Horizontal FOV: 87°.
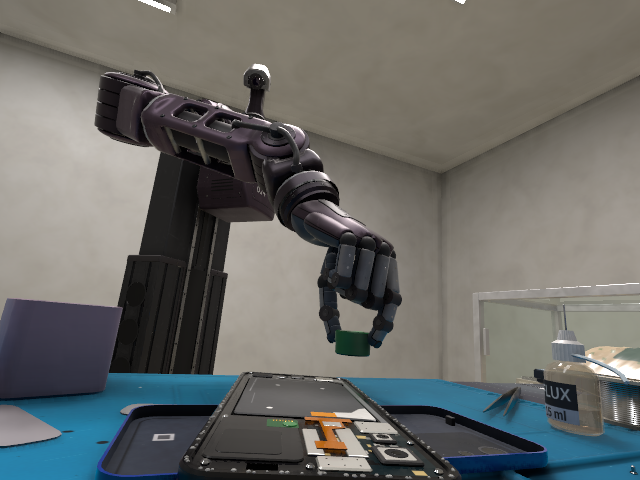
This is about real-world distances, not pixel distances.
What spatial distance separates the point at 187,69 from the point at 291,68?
80.7 centimetres

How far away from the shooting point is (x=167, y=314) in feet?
2.637

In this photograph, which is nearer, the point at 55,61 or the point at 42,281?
the point at 42,281

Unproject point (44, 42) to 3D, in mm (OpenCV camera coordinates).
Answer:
(-1976, -1416, 2432)

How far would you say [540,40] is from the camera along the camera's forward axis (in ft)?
6.837

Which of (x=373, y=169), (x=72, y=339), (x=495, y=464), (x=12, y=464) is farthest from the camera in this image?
(x=373, y=169)

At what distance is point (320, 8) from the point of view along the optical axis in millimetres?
1994

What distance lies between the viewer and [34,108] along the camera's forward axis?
2.372 meters

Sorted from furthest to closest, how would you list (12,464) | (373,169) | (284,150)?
(373,169) > (284,150) > (12,464)

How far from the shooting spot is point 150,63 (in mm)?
2552

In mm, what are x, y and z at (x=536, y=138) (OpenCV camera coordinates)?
(1848, -866, 2895)

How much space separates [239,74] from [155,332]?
2.353m

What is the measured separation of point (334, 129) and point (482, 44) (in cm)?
140.0

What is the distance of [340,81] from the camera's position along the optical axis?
2574 millimetres

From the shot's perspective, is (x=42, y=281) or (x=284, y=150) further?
(x=42, y=281)

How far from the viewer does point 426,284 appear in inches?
138.36

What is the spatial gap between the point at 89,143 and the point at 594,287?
3014 mm

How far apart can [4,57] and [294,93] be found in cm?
202.5

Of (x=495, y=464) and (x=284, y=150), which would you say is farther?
(x=284, y=150)

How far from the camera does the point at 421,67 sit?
2373 millimetres

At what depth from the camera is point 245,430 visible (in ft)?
0.354

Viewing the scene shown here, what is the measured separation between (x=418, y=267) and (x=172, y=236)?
303.4 centimetres

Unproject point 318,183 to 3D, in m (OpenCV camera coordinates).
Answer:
(-0.001, -0.052, 0.312)
